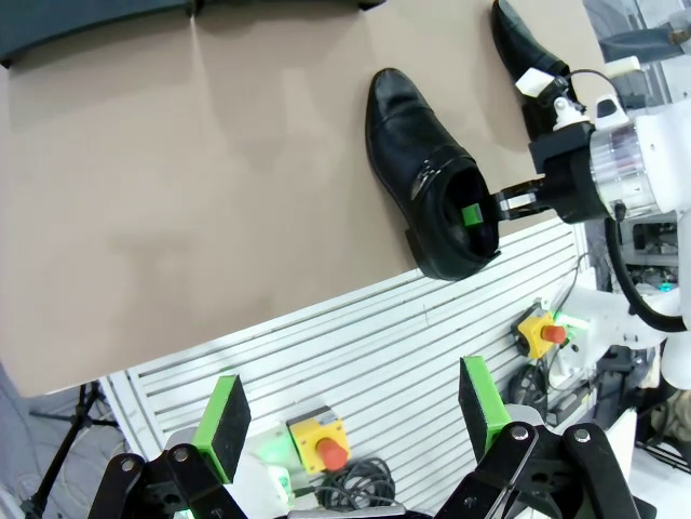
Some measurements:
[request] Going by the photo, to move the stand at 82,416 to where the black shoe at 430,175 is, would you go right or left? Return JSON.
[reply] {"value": "right"}
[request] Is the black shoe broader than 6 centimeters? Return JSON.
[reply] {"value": true}
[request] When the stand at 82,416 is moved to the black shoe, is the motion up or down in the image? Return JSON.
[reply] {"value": "up"}
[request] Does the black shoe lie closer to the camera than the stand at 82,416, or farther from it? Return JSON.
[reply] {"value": "closer"}
